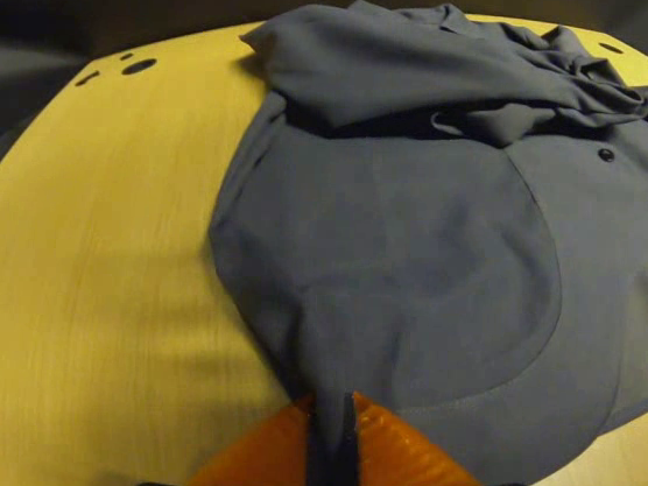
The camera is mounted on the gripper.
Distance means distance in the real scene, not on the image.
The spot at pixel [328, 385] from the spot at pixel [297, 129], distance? I get 8.1 inches.
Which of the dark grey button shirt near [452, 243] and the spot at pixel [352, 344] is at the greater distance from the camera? The dark grey button shirt near [452, 243] sits farther back.
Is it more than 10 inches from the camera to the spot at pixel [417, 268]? No
